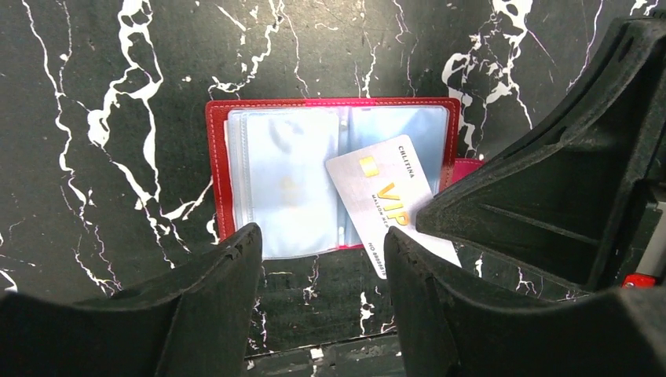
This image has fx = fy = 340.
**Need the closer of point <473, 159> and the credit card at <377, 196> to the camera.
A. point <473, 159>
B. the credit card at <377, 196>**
B

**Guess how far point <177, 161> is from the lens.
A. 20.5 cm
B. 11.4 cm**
A

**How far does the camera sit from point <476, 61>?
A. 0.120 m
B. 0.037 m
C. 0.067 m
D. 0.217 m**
D

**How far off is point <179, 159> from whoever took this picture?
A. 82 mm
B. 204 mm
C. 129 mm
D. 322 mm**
B

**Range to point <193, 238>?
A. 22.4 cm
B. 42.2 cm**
A

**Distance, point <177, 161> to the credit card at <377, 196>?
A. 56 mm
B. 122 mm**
B

